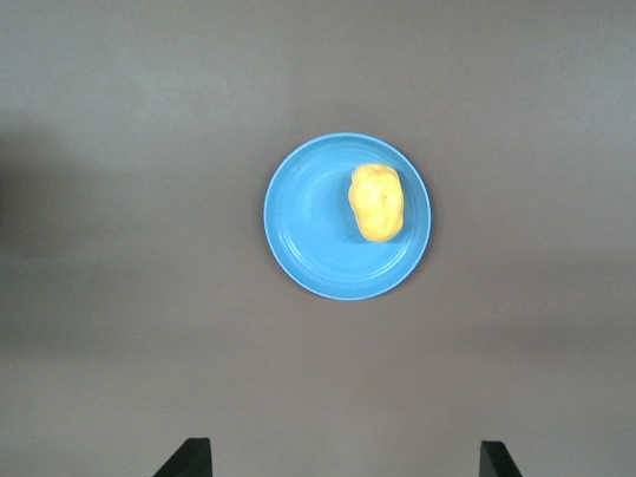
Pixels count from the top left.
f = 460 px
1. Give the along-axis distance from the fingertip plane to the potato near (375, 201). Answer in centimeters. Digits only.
35.2
